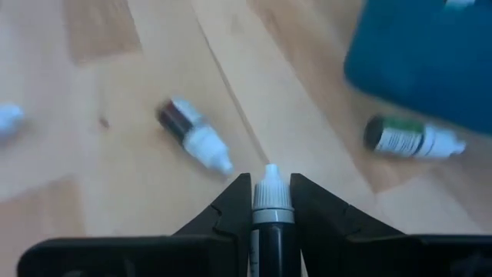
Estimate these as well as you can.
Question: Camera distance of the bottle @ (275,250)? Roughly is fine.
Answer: 3 in

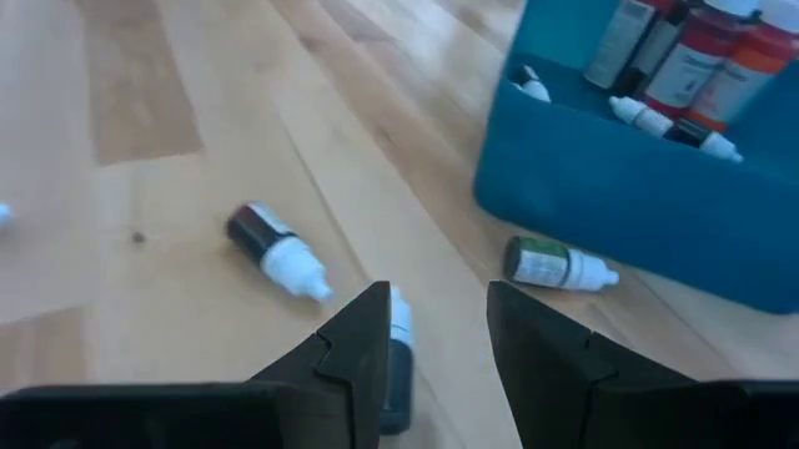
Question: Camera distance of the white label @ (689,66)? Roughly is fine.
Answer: 10 in

